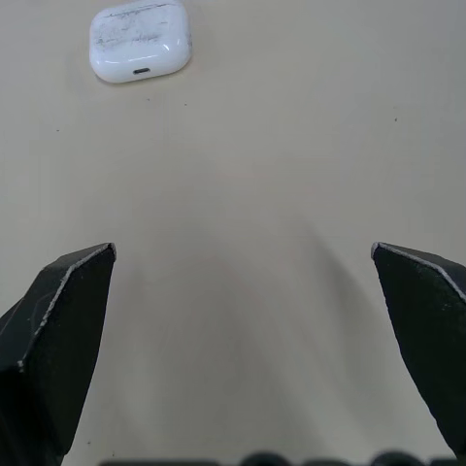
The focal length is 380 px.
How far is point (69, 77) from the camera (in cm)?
19.1
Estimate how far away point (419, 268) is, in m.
0.079
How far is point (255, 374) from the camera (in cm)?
12.0
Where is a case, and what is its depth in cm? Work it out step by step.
Pixel: (141, 41)
Opposite edges: (89, 46), (190, 34)
Apparent size = √((190 − 89)² + (46 − 34)²) = 102 px
Physical size ≈ 4.9 cm
Depth = focal length × physical size / apparent size = 380 × 4.9 / 102 = 18.3 cm
